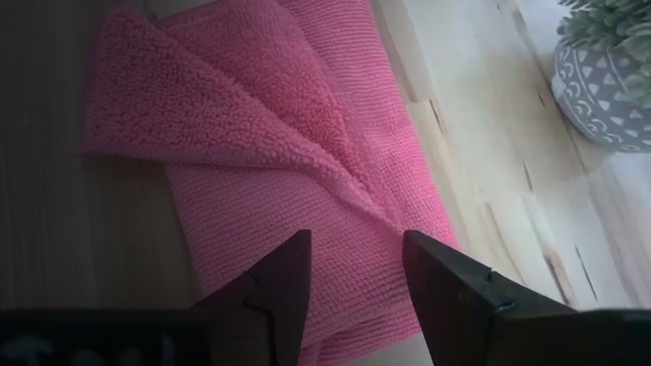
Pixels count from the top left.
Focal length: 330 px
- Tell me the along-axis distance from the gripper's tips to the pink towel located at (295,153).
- 0.9 in.
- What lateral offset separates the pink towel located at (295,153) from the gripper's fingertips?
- 0.9 in to the left.
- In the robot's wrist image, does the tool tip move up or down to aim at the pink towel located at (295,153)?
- Up.
